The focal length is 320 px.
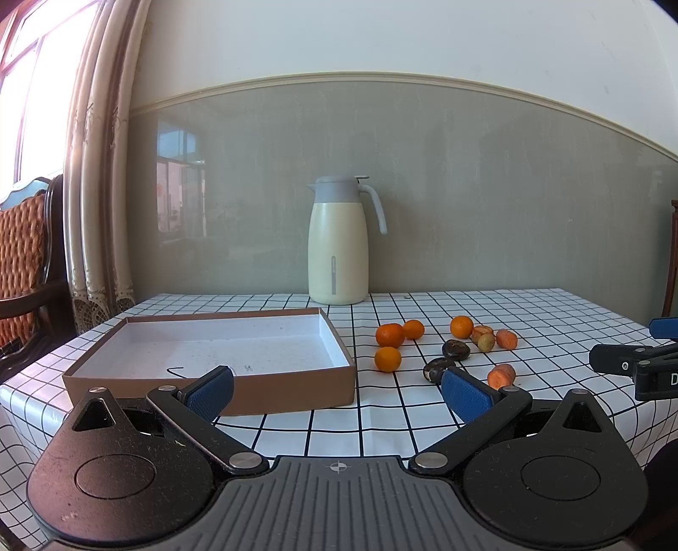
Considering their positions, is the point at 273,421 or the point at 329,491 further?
the point at 273,421

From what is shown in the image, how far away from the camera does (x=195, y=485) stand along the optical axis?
1.94 inches

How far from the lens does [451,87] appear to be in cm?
67.7

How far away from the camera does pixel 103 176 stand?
2.106ft

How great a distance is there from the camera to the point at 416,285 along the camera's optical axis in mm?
792

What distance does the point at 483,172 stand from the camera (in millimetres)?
727

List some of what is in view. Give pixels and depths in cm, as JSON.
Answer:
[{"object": "box", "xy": [282, 390], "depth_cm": 30.0}]

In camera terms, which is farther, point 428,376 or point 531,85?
point 531,85

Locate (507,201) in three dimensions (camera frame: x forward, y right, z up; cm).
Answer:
(74.1, 45.0, 24.5)

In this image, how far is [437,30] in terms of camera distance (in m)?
0.64

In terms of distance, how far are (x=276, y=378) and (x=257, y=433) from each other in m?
0.06

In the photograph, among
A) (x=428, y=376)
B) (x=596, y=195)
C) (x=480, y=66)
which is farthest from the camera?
(x=596, y=195)

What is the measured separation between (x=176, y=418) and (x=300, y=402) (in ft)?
0.81

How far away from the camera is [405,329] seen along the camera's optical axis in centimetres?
49.1

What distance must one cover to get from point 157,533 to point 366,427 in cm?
27.1

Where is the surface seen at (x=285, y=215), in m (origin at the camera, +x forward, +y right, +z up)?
(0.762, -0.133, 0.191)

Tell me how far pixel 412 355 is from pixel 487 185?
55.2cm

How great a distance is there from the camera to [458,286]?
2.599 ft
